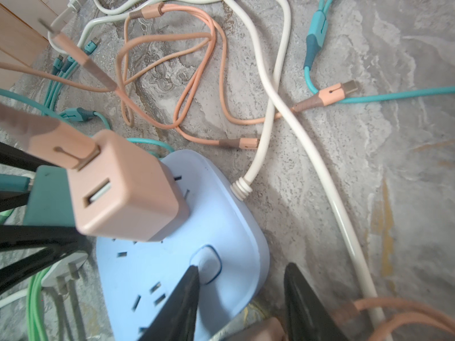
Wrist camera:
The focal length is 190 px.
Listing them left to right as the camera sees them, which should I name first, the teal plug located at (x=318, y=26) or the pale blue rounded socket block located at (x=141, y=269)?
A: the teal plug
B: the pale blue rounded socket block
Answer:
B
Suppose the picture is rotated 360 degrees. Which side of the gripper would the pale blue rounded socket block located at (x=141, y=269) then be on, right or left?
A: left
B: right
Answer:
A
